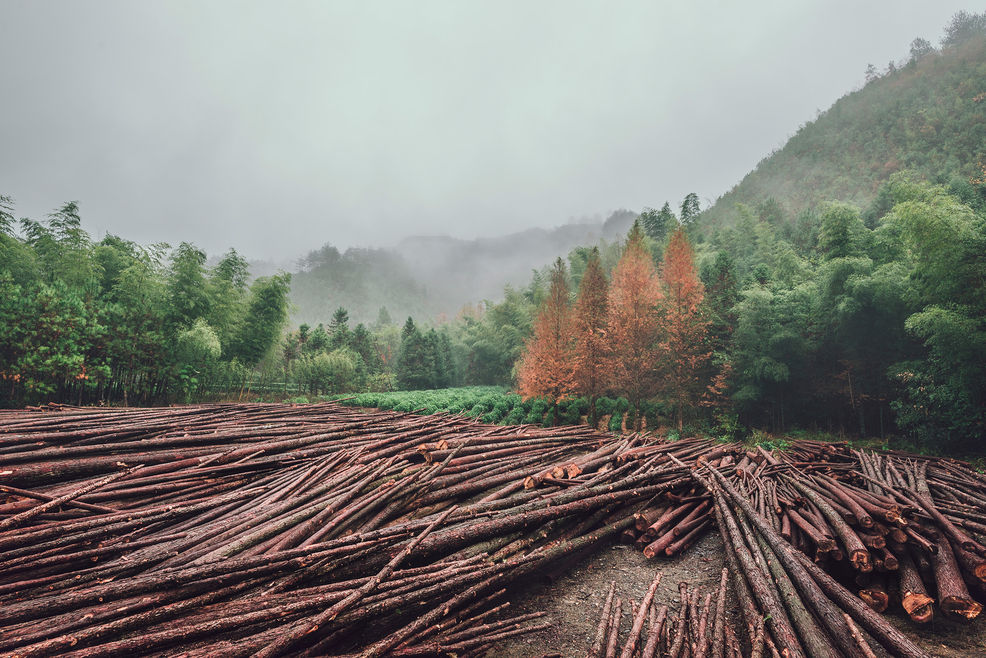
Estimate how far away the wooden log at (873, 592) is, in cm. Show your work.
Edges: (860, 590), (885, 610)
Physical span ≈ 27.1 cm
Span in the image = √((885 - 860)² + (610 - 590)²) = 32 px
Focal length ≈ 340 px
Distance = focal length · physical span / span in the image = 340 · 27.1 / 32 = 287.9 cm
